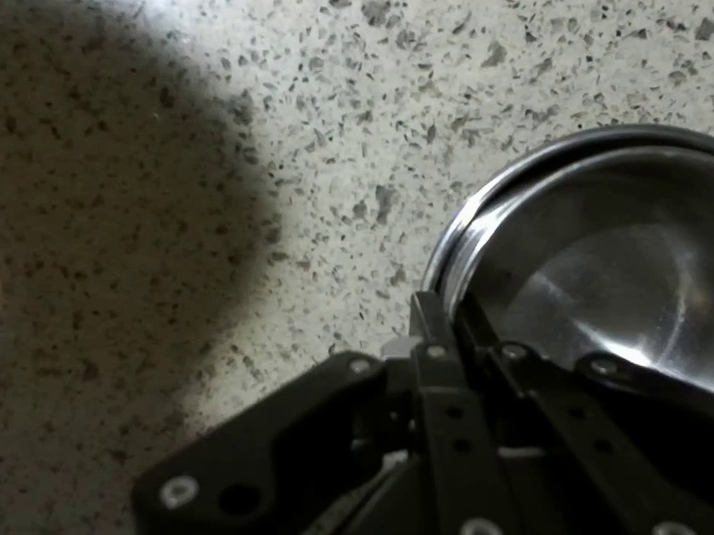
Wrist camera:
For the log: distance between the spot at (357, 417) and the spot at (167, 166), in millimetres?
About 129 mm.
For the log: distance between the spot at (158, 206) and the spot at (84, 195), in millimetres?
About 29 mm.
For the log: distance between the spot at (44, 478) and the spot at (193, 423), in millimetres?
About 69 mm.
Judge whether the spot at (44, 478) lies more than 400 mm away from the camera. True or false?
False.
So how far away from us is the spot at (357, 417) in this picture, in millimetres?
Somewhere near 119 mm.
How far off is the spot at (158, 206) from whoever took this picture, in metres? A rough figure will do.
It's about 0.20 m away.
